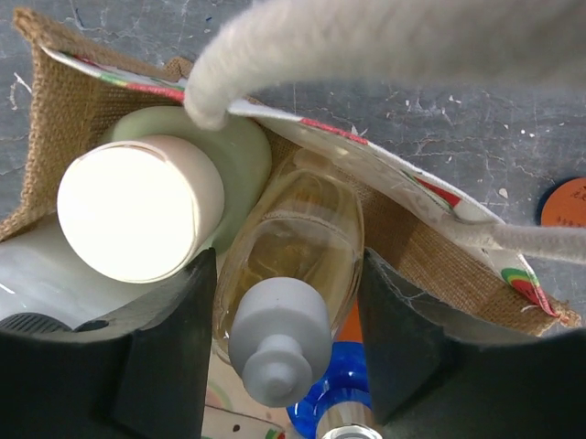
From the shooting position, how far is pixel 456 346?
0.058 meters

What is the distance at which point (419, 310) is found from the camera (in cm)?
8.5

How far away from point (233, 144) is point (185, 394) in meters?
0.093

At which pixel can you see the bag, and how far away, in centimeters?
[57,110], 11.4 centimeters

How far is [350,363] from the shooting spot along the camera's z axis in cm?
15.8

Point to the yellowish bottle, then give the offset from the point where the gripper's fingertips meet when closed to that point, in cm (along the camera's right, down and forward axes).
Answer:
(295,242), offset (0.3, -0.9, -1.8)

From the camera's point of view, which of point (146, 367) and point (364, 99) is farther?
point (364, 99)

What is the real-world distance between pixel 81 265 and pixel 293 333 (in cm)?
8.2

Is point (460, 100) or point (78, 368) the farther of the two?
point (460, 100)

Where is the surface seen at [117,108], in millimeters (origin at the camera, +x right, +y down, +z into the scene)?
(-69, -44, 140)

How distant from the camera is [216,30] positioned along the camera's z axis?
9.48 inches

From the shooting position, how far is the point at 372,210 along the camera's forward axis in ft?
0.890

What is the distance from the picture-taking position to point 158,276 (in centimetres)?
11.9

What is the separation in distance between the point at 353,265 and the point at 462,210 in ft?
0.150

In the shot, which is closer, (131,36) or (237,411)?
(237,411)

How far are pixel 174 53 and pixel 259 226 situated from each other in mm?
173

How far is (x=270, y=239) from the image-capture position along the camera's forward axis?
0.133 metres

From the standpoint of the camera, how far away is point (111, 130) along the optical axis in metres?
0.138

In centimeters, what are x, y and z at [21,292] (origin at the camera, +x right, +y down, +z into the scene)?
(-8.8, 2.3, 11.5)
